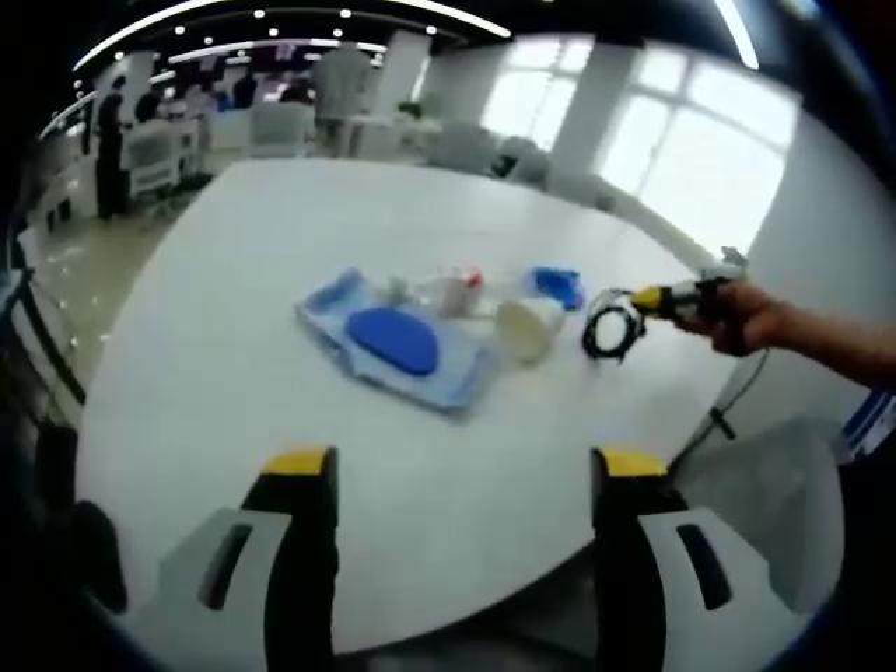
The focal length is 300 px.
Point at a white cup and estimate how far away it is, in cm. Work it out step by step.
Position in the image: (528, 331)
Edges: (530, 298), (530, 363)
Apparent span = 363 - 298 = 65 px
Real span ≈ 8.1 cm
Depth = focal length × real span / apparent span = 300 × 8.1 / 65 = 37.4 cm
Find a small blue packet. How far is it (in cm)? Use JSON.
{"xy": [559, 286], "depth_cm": 49.5}
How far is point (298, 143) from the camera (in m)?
1.64
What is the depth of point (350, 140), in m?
2.35
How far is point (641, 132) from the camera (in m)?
1.88
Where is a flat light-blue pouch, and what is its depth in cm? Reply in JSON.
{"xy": [455, 378], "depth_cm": 29.5}
